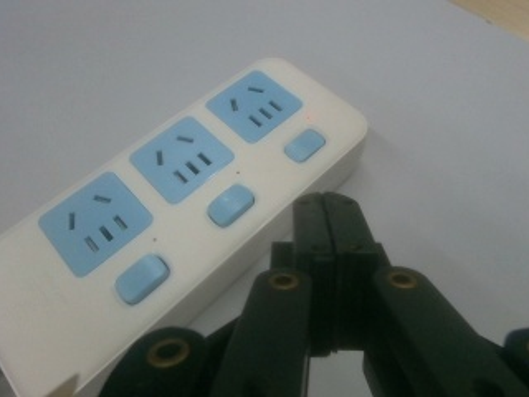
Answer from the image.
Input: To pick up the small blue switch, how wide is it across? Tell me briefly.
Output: Roughly 0.5 in.
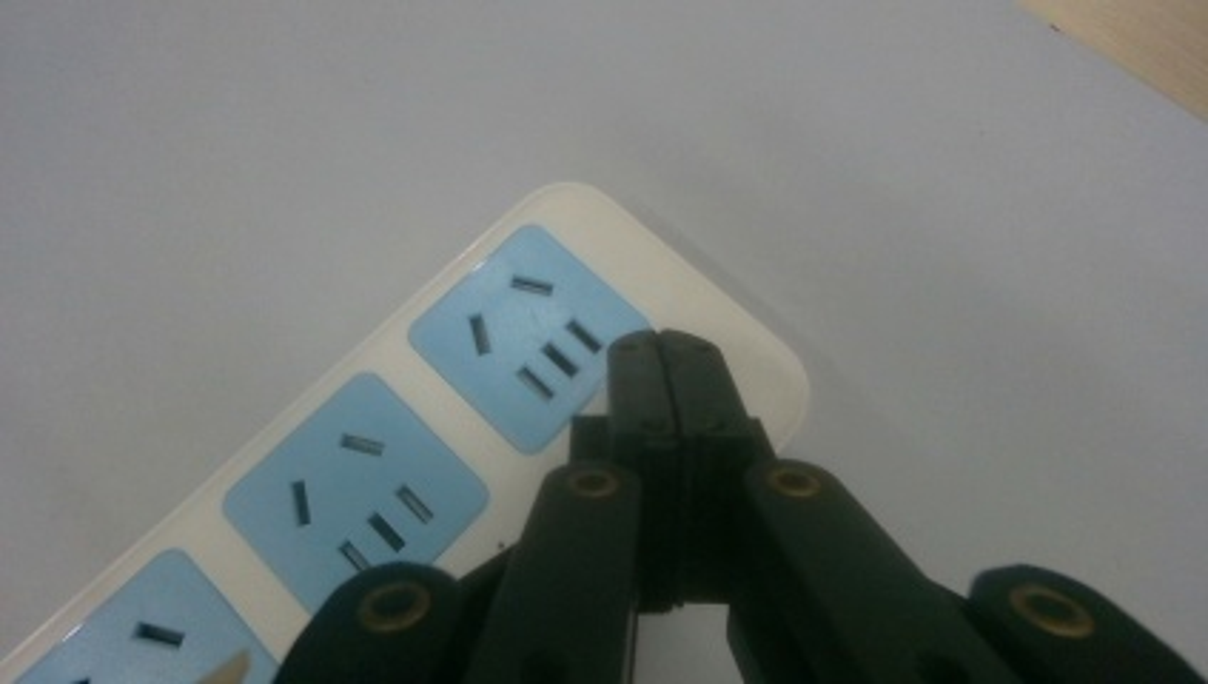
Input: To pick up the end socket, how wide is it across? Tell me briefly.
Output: Roughly 1.3 in.
